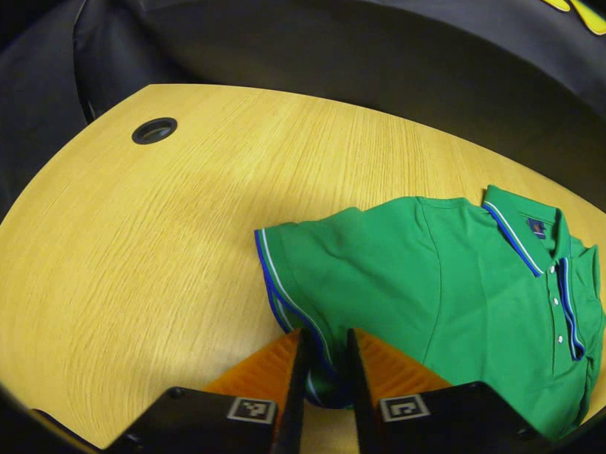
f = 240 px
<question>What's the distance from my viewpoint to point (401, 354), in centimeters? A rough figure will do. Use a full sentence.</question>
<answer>Seen from the camera, point (401, 354) lies at a depth of 10 cm.</answer>
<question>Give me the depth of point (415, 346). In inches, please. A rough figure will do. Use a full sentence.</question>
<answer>Point (415, 346) appears at a camera distance of 5 in.</answer>
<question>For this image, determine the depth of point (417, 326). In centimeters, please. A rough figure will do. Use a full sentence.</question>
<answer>The camera sees point (417, 326) at a depth of 14 cm.</answer>
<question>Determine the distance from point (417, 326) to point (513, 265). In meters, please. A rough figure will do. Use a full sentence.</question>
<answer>A string stretched from point (417, 326) to point (513, 265) would measure 0.13 m.</answer>
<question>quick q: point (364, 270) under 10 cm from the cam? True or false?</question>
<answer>false</answer>
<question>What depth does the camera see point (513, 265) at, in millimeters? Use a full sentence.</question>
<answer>Point (513, 265) sits 159 mm from the camera.</answer>
